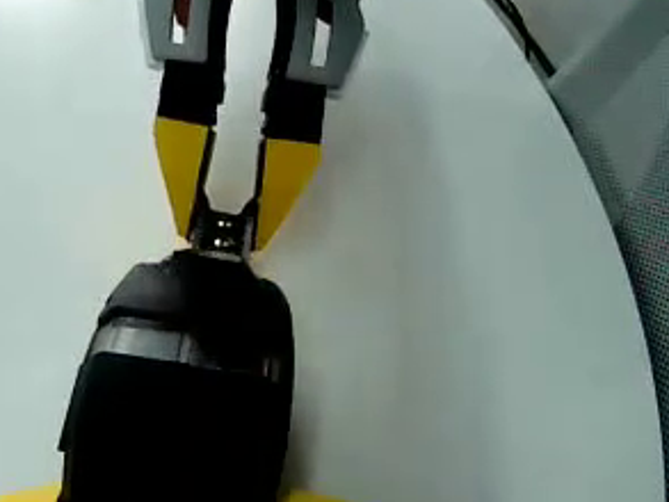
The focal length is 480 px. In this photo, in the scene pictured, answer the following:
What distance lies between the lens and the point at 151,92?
0.841 feet

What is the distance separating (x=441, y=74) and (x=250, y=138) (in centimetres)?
16.7

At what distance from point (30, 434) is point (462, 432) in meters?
0.166

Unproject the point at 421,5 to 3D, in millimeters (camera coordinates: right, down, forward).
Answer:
(94, -222, 407)

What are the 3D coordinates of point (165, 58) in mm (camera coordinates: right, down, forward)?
(-60, -73, 164)

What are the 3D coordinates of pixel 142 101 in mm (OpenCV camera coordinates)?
(-106, -86, 251)

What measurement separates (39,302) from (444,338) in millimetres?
171

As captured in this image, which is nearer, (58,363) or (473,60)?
(58,363)

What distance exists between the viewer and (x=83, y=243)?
0.621 ft

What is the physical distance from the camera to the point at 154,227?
203mm

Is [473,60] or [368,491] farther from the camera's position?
[473,60]

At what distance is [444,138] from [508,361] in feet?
0.461

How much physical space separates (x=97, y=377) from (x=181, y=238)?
4.45 inches

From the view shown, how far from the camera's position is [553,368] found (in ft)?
0.694

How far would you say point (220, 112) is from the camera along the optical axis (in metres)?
0.256

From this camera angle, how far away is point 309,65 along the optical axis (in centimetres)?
17.5

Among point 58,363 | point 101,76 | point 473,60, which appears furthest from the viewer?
point 473,60

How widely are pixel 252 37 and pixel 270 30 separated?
0.019 meters

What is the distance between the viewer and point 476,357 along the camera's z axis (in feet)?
0.672

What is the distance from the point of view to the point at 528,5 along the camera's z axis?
2.150 meters

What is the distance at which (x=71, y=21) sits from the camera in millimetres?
292

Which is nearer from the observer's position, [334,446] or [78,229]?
[334,446]

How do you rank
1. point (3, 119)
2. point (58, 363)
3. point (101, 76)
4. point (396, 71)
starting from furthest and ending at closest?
point (396, 71)
point (101, 76)
point (3, 119)
point (58, 363)
